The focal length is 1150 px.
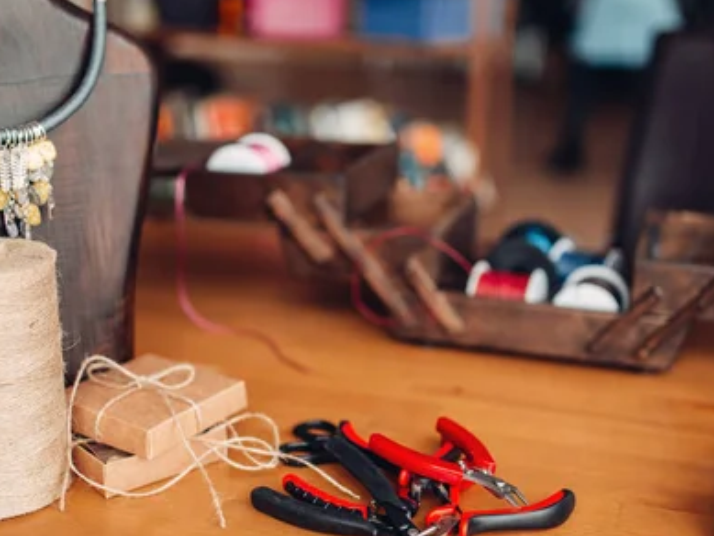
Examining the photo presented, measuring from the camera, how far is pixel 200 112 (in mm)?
3957

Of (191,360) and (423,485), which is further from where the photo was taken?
(191,360)

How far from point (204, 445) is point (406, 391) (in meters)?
0.25

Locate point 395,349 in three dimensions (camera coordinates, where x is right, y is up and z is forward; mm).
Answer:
(43, -91, 1284)

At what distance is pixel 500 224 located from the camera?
427 centimetres

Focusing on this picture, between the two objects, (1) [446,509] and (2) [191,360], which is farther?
(2) [191,360]

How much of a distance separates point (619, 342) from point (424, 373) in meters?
0.21

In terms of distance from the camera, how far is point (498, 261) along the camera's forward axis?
53.0 inches

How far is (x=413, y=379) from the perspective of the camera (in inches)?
47.1

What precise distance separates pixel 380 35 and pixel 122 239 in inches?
112

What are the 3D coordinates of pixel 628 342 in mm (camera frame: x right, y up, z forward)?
(285, -78, 1200)

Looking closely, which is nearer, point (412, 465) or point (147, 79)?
point (412, 465)

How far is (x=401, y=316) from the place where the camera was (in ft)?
4.17

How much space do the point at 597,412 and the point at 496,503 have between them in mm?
227

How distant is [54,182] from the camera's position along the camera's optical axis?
1.07 meters

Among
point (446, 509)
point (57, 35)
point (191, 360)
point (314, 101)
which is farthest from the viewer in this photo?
point (314, 101)

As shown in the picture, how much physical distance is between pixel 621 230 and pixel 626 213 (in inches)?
1.1

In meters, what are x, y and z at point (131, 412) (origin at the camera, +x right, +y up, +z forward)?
(-0.19, -0.12, 0.97)

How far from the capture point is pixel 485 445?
1042 mm

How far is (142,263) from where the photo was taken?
161cm

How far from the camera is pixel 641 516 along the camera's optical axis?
3.01 ft

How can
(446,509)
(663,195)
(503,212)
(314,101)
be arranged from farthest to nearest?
1. (314,101)
2. (503,212)
3. (663,195)
4. (446,509)

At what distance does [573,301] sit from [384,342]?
0.22 meters
